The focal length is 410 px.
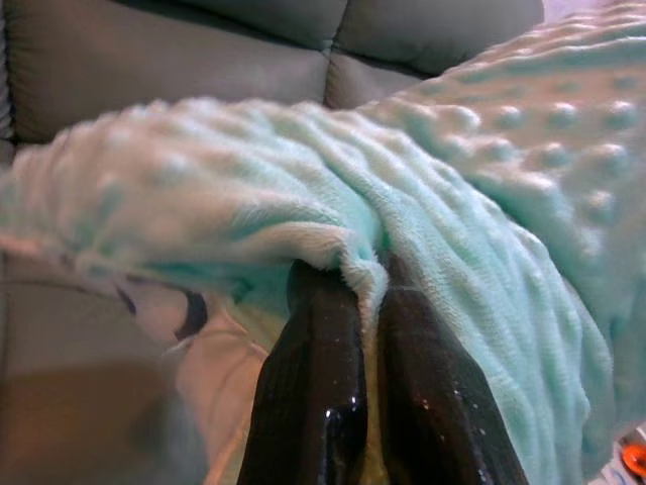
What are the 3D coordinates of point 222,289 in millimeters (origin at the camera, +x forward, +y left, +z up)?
(110, 28, -13)

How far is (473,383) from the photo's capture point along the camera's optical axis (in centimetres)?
6.3

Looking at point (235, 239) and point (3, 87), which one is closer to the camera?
point (235, 239)

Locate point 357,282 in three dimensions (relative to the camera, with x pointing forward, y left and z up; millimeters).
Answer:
(77, -6, -8)

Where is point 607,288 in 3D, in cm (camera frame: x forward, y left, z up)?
(13.6, -9.2, -1.5)

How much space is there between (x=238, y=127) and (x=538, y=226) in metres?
0.10

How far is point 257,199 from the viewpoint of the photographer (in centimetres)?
8.9

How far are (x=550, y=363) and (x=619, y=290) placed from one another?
4.5cm

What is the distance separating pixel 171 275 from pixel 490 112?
5.30 inches

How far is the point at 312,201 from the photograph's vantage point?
3.62 inches

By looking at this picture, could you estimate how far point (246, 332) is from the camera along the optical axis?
0.363 ft

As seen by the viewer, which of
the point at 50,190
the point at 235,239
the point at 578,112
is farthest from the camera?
the point at 578,112

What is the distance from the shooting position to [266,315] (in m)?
0.11

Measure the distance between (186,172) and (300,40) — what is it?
0.90 m

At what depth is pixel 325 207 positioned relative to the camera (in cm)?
9.2

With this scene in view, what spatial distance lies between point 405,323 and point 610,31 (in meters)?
0.19

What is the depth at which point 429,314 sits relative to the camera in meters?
0.07

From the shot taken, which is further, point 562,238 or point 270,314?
point 562,238

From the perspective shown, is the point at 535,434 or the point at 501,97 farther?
the point at 501,97

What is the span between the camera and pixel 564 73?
0.576ft

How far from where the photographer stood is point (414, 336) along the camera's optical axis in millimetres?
67

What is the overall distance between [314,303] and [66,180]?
0.09 m

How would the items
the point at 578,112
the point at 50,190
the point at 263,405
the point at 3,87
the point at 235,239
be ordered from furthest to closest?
the point at 3,87
the point at 578,112
the point at 50,190
the point at 235,239
the point at 263,405
